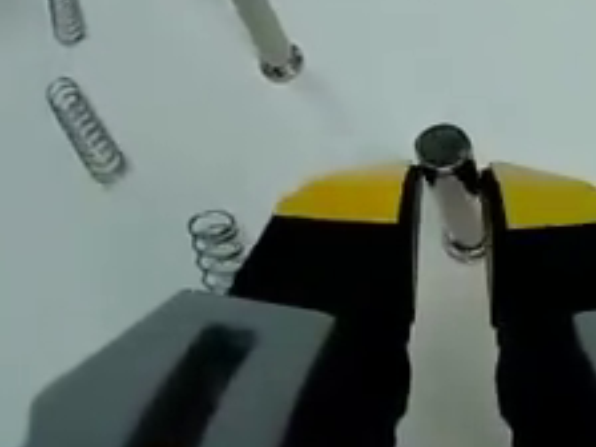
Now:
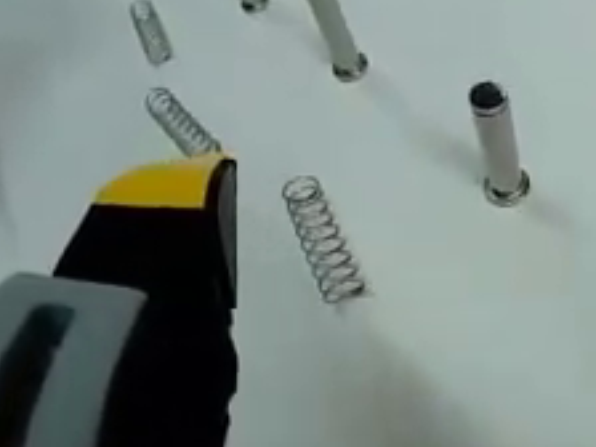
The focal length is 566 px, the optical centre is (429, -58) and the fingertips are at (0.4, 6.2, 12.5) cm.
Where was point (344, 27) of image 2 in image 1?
[269, 12]
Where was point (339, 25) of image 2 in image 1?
[262, 9]
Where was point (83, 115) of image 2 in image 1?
out of view
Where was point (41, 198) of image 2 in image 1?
out of view
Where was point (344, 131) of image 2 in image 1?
[266, 144]
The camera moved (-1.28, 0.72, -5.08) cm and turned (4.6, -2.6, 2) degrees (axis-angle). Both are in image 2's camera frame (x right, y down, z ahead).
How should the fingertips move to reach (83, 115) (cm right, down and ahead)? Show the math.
Same point in image 1: out of view, so can't triangulate
Depth by eye ≈ 26.3 cm
Right of the camera ≈ -19.4 cm
Down from the camera ≈ 9.8 cm
Offset = (right, down, depth) - fingertips = (-19.4, 9.8, 26.3) - (0.4, 6.2, 12.5) = (-19.8, 3.6, 13.8) cm
Between the fingers? no
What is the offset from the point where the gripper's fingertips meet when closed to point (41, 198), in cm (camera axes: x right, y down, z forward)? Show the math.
Same point in image 1: out of view, so can't triangulate
Depth by eye ≈ 21.4 cm
Right of the camera ≈ -19.7 cm
Down from the camera ≈ 13.0 cm
Offset = (right, down, depth) - fingertips = (-19.7, 13.0, 21.4) - (0.4, 6.2, 12.5) = (-20.1, 6.8, 8.9) cm
Between the fingers? no
